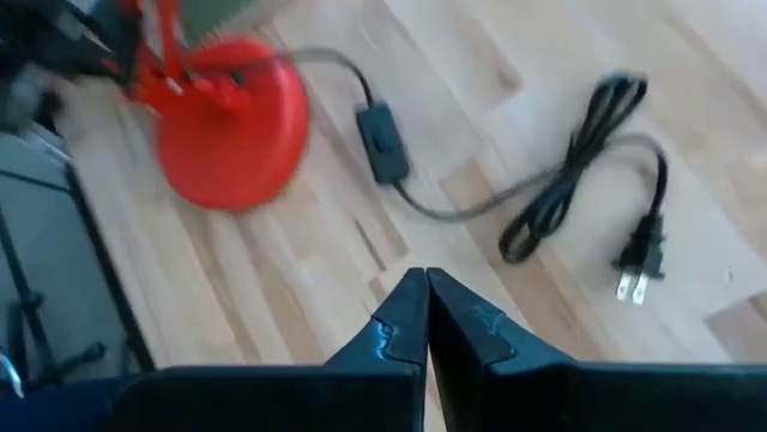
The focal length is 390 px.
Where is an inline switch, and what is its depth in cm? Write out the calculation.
Pixel: (382, 142)
Endpoints: (367, 99), (397, 185)
Size in pixels = √((397 - 367)² + (185 - 99)²) = 91 px
Real size ≈ 7.0 cm
Depth = focal length · real size / size in pixels = 390 · 7.0 / 91 = 30.0 cm
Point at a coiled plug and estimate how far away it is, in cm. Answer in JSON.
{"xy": [634, 270], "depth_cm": 23.4}
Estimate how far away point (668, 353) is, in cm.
23.2
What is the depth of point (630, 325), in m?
0.238
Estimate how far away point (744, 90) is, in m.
0.223
